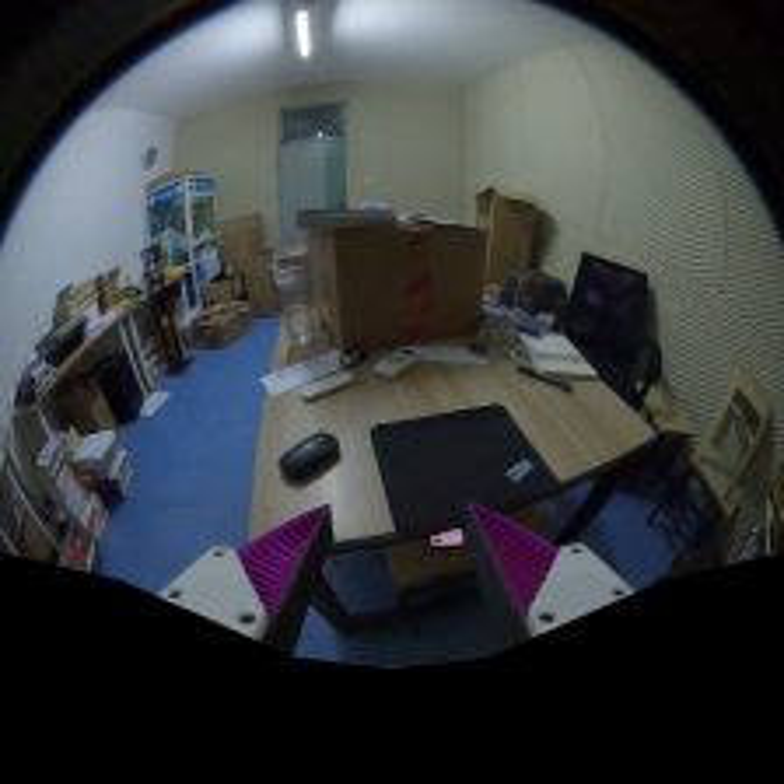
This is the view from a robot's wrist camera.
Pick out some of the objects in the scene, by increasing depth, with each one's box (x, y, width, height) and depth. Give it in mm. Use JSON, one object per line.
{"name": "black mouse pad", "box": [371, 406, 189, 126], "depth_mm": 442}
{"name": "black computer mouse", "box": [280, 430, 60, 50], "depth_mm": 447}
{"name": "white remote control", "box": [301, 371, 53, 31], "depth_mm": 640}
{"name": "white paper sheet", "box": [259, 350, 81, 46], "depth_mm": 670}
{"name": "large cardboard box", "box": [308, 224, 178, 126], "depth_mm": 684}
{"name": "white remote control", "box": [374, 346, 42, 32], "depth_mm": 707}
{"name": "clear plastic jar", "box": [273, 248, 42, 98], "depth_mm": 708}
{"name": "open notebook", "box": [518, 332, 80, 46], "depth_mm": 733}
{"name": "white paper sheet", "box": [410, 346, 76, 18], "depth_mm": 760}
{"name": "black office chair", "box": [553, 252, 109, 158], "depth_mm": 1340}
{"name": "white paper sheet", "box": [140, 392, 32, 24], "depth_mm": 1836}
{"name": "large cardboard box", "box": [476, 186, 63, 98], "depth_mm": 1974}
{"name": "blue white display cabinet", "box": [147, 175, 73, 143], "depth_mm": 2321}
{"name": "large cardboard box", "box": [192, 304, 60, 46], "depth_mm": 2412}
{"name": "large cardboard box", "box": [220, 214, 50, 59], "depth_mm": 2733}
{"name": "large cardboard box", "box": [203, 276, 42, 28], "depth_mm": 2774}
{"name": "large cardboard box", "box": [242, 252, 38, 66], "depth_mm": 3085}

